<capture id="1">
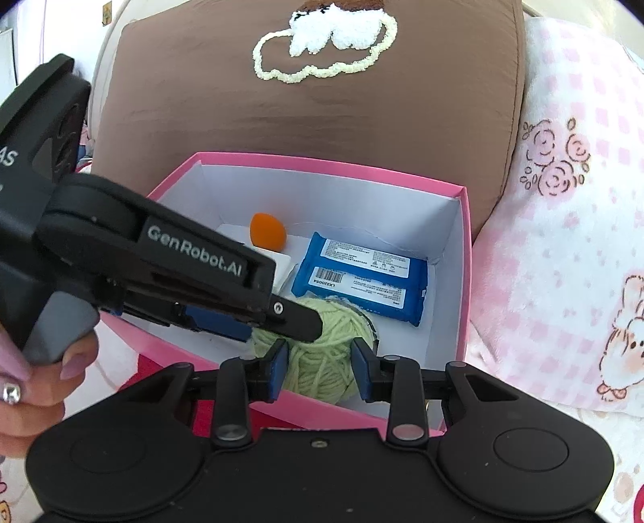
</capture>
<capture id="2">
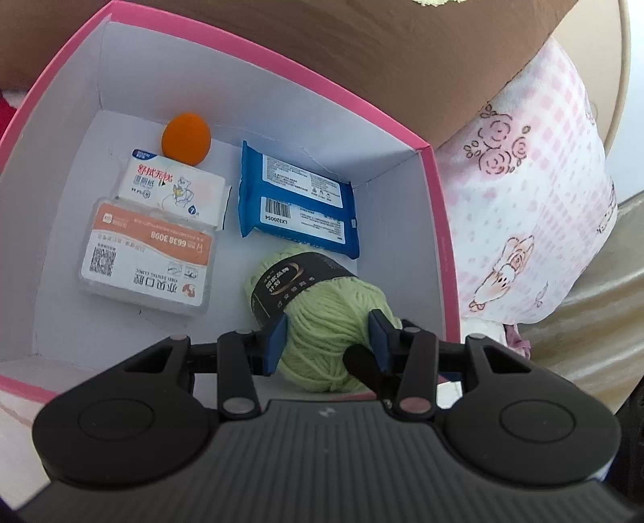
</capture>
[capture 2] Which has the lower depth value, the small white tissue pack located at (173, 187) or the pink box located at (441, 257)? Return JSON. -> {"value": "small white tissue pack"}
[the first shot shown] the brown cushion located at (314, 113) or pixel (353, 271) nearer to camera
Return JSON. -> {"value": "brown cushion located at (314, 113)"}
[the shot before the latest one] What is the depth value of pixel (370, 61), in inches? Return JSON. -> {"value_in": 7.9}
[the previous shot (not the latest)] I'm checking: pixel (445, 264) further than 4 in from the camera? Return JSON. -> {"value": true}
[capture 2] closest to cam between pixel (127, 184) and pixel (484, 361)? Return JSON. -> {"value": "pixel (484, 361)"}
